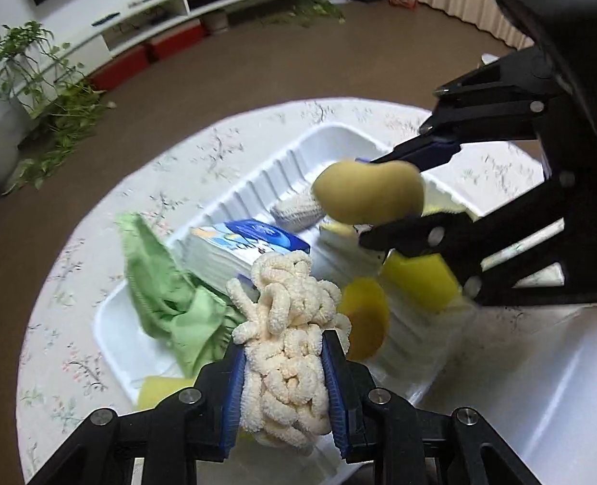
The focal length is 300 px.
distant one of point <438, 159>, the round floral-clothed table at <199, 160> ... round floral-clothed table at <199, 160>
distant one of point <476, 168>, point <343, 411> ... point <476, 168>
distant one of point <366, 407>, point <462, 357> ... point <462, 357>
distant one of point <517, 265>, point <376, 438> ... point <517, 265>
